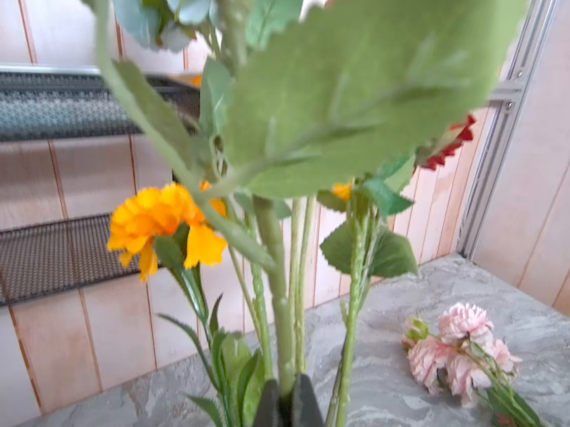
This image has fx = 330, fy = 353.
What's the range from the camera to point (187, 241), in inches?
7.2 in

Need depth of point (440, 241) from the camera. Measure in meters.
0.793 m

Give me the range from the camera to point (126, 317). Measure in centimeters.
43.1 cm

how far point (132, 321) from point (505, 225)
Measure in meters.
0.791 m

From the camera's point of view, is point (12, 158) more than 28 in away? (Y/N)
N

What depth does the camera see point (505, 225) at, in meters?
0.768 m

